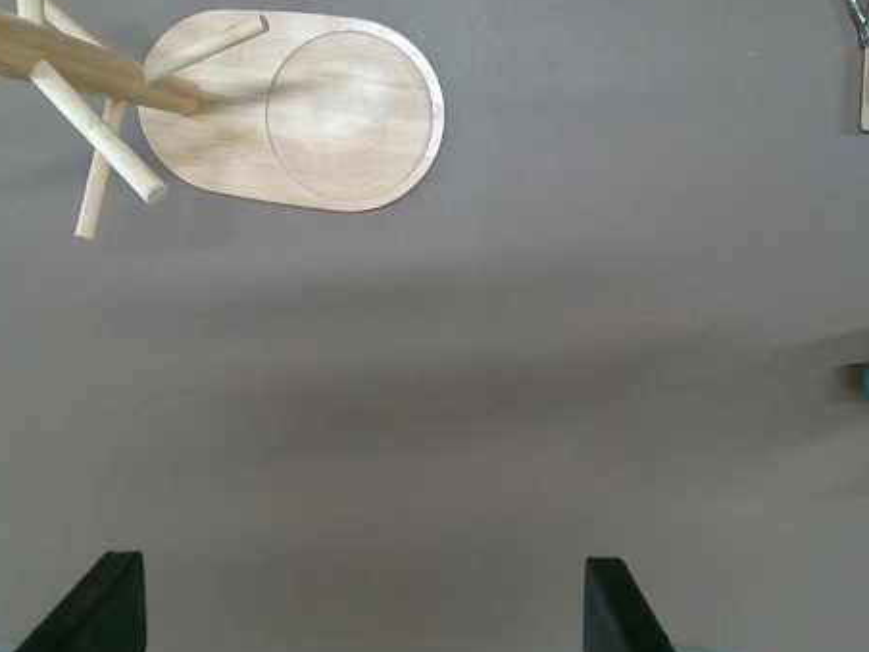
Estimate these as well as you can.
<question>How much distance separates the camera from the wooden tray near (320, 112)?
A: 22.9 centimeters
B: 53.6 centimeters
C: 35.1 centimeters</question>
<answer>B: 53.6 centimeters</answer>
